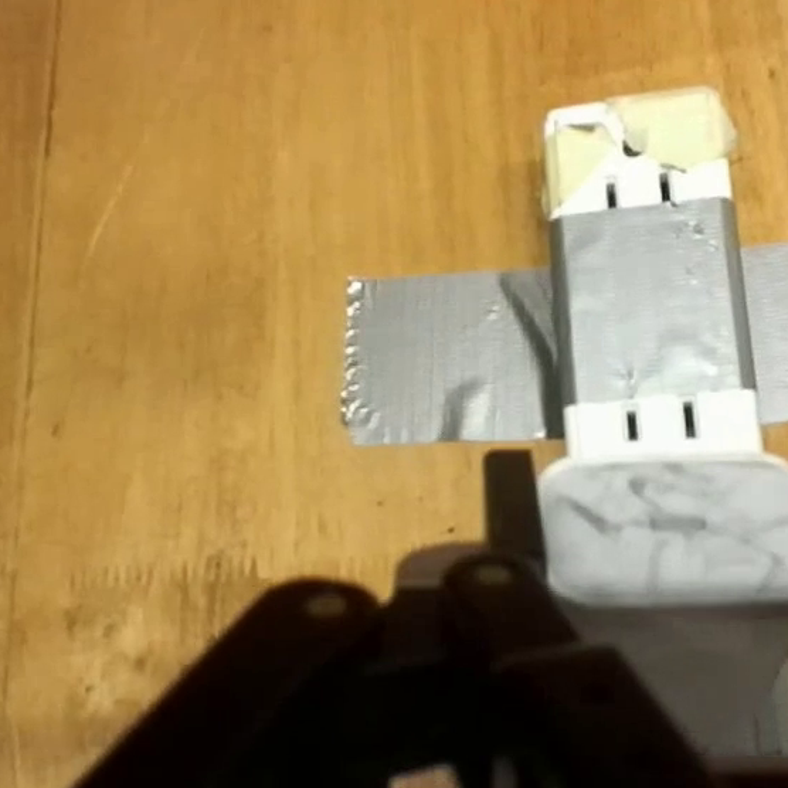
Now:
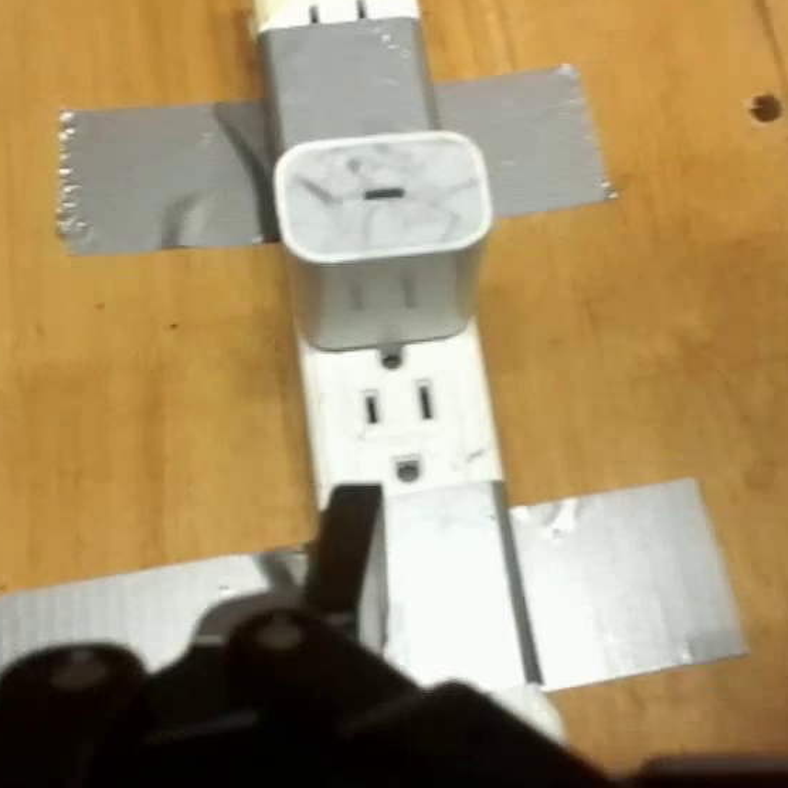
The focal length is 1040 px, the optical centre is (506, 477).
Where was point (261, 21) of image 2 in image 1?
[554, 204]
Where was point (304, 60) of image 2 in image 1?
[599, 253]
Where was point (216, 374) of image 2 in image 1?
hidden
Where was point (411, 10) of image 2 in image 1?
[722, 187]
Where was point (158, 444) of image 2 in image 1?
hidden
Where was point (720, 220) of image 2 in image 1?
out of view
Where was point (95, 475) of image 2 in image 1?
hidden
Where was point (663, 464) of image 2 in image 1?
out of view
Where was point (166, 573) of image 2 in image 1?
out of view
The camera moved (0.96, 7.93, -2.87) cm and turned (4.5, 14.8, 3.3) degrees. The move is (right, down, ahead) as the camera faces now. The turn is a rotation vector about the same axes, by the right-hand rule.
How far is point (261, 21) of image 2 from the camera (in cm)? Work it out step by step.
Match in image 1: (554, 204)
Lens distortion: small
Without the rotation = (554, 204) rotated by (-4.5, -14.8, -3.3) degrees = (270, 290)
Parallax in y = 290 - 21 = 269 px
Pixels from centre = 290 - 477 = -187 px
Depth = (focal length × move down - pixels from centre × move ahead) / parallax = (1040 × 7.93 - (-187) × (-2.87)) / 269 = (8247.2 - 536.69) / 269 = 7710.51 / 269 = 28.7 cm
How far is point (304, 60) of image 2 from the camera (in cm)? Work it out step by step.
Match in image 1: (599, 253)
Lens distortion: small
Without the rotation = (599, 253) rotated by (-4.5, -14.8, -3.3) degrees = (318, 338)
Parallax in y = 338 - 60 = 278 px
Pixels from centre = 338 - 477 = -139 px
Depth = (focal length × move down - pixels from centre × move ahead) / parallax = (1040 × 7.93 - (-139) × (-2.87)) / 278 = (8247.2 - 398.93) / 278 = 7848.27 / 278 = 28.2 cm
